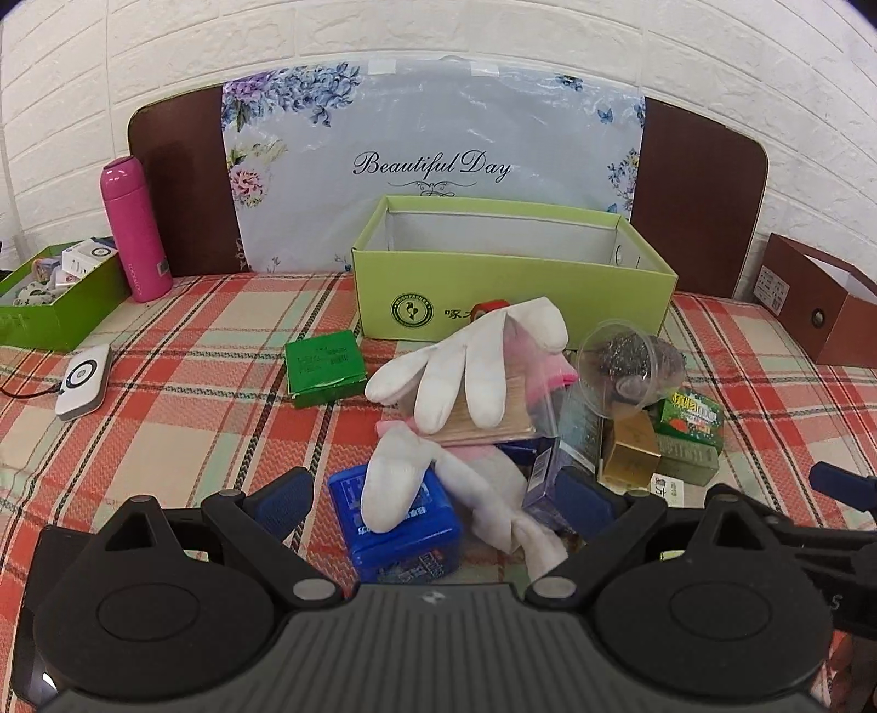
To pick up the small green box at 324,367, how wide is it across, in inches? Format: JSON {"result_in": 2.4}
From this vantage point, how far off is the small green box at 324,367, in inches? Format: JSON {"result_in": 12.3}
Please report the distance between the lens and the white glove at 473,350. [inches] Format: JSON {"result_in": 10.6}
